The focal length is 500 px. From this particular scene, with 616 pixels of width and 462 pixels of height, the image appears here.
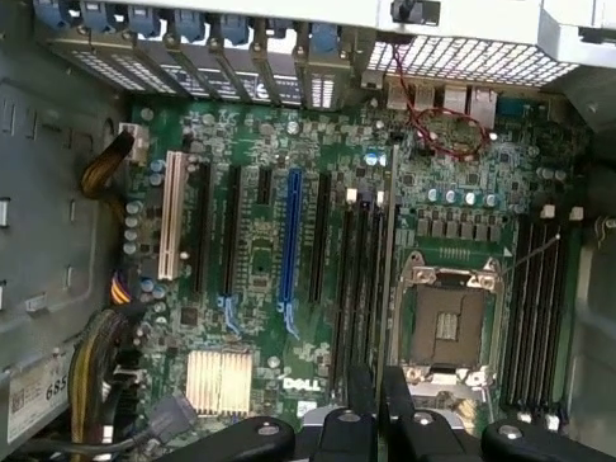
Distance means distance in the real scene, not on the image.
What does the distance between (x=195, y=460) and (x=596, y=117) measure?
29.4 centimetres

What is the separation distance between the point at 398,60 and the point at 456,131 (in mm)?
115

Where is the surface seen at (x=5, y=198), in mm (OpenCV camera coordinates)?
(-138, -15, 234)

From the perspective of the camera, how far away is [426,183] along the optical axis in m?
0.350

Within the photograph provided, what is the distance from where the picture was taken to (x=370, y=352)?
0.352 meters

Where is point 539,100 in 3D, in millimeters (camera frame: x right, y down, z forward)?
(164, -92, 345)

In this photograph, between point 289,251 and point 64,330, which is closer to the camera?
point 64,330

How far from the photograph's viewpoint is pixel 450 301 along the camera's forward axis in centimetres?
35.4

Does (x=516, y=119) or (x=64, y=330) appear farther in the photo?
(x=516, y=119)

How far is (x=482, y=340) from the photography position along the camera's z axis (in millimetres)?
355

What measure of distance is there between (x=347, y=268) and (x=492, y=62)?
16.6 cm

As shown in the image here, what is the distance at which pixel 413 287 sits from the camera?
355mm

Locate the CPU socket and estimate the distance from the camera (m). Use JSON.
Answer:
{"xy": [448, 321], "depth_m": 0.354}

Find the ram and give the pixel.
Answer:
[385, 257]

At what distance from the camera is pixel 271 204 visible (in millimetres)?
353

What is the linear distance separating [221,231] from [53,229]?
10.8 centimetres

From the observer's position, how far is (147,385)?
0.359m

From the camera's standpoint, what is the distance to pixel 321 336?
0.356m
